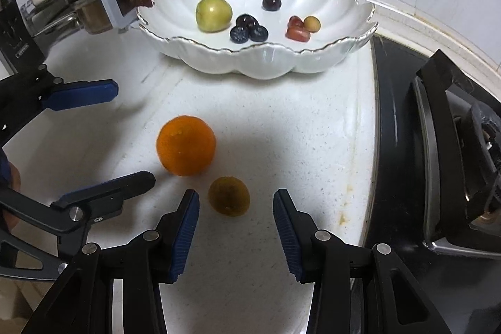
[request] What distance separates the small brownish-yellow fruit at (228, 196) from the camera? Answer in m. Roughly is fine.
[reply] 0.13
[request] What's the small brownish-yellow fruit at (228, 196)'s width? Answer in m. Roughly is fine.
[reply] 0.03
